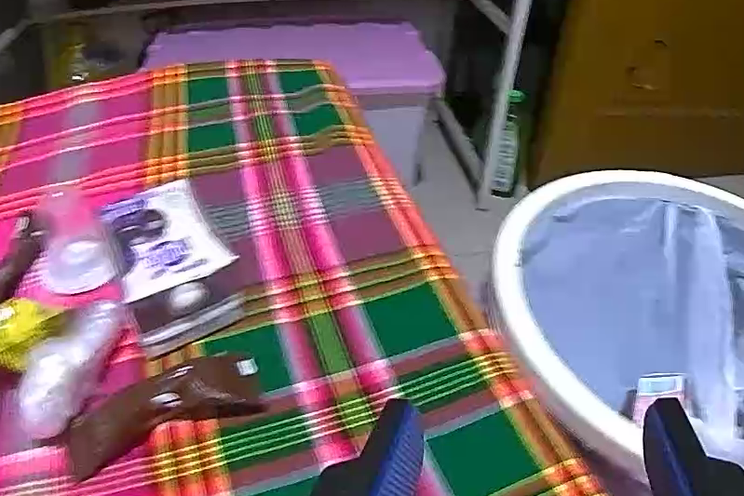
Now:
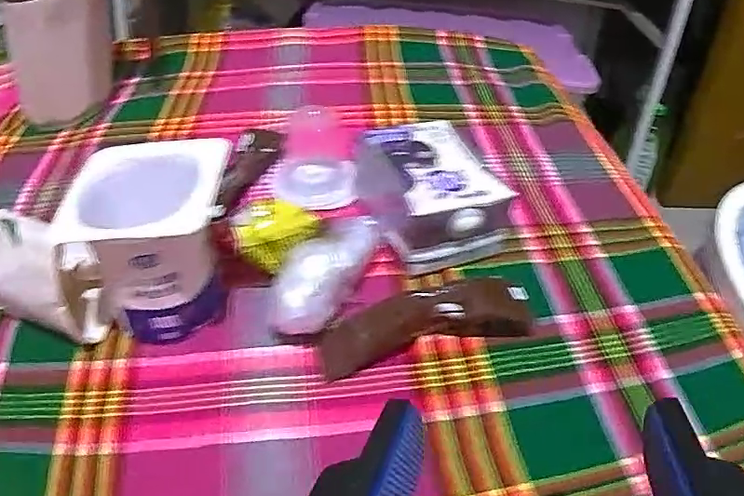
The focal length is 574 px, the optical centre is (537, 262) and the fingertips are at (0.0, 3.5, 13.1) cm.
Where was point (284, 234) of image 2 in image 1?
[24, 337]
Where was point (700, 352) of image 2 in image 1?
[461, 405]
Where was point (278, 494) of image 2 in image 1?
out of view
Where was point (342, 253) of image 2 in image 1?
[76, 349]
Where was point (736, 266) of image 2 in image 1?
[511, 292]
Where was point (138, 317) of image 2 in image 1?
out of view
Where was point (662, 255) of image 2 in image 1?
[427, 292]
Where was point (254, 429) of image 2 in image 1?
out of view
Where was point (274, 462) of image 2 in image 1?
out of view
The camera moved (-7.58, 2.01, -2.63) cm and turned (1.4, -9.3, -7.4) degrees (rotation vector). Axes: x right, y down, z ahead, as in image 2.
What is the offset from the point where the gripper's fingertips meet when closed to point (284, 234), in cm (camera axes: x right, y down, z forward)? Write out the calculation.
In image 1: (24, 337)
Lens distortion: too large to triangulate
Depth ≈ 21.1 cm
Right of the camera ≈ -10.0 cm
Down from the camera ≈ -1.1 cm
Offset = (right, down, depth) - fingertips = (-10.0, -1.1, 21.1) - (0.0, 3.5, 13.1) = (-10.0, -4.6, 8.0) cm
Would the fingertips close on that exact spot? no
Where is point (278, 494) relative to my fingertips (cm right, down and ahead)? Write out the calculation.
In image 1: out of view, so can't triangulate
Depth ≈ 16.0 cm
Right of the camera ≈ -8.3 cm
Down from the camera ≈ 7.4 cm
Offset = (right, down, depth) - fingertips = (-8.3, 7.4, 16.0) - (0.0, 3.5, 13.1) = (-8.3, 3.9, 2.9) cm
Would the fingertips close on that exact spot? no
